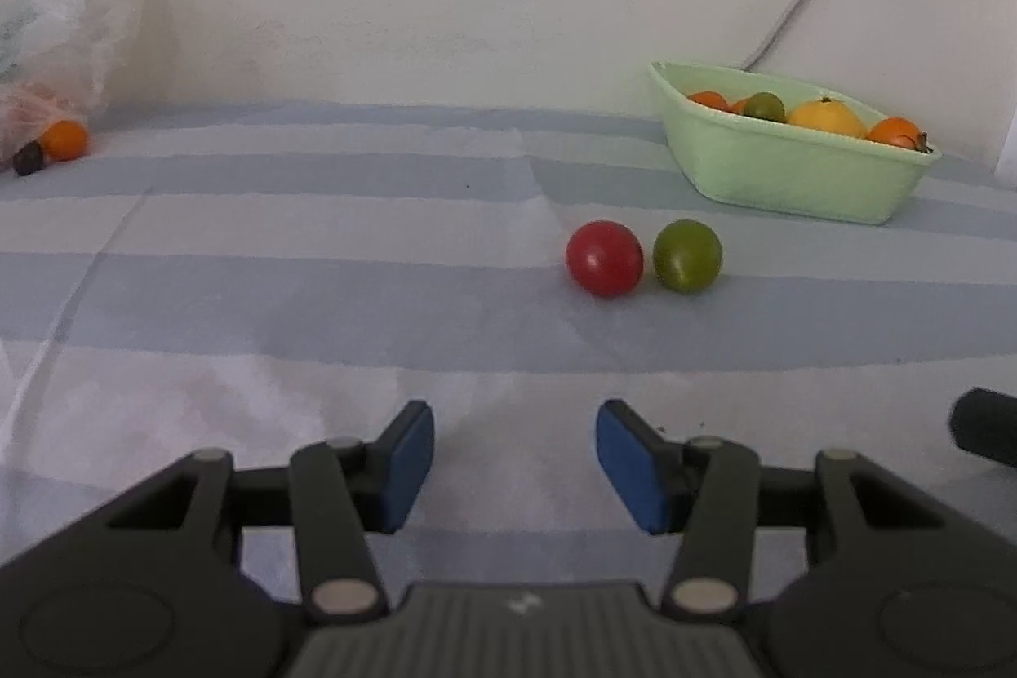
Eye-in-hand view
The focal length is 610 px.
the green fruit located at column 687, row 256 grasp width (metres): 0.029
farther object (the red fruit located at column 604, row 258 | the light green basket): light green basket
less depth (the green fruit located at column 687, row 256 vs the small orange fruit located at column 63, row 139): green fruit
